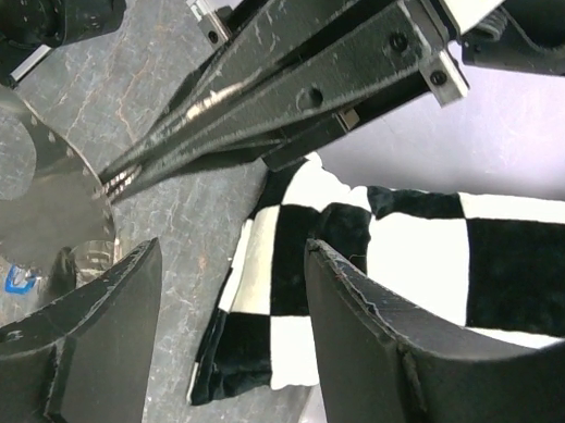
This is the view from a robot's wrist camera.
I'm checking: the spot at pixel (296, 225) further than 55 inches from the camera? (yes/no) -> no
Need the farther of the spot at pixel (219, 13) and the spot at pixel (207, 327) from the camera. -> the spot at pixel (207, 327)
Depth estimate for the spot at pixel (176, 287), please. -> 24.9 inches
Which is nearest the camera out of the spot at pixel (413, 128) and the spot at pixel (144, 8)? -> the spot at pixel (144, 8)
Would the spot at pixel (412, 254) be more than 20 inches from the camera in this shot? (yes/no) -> yes
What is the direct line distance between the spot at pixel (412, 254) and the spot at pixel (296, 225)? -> 6.3 inches
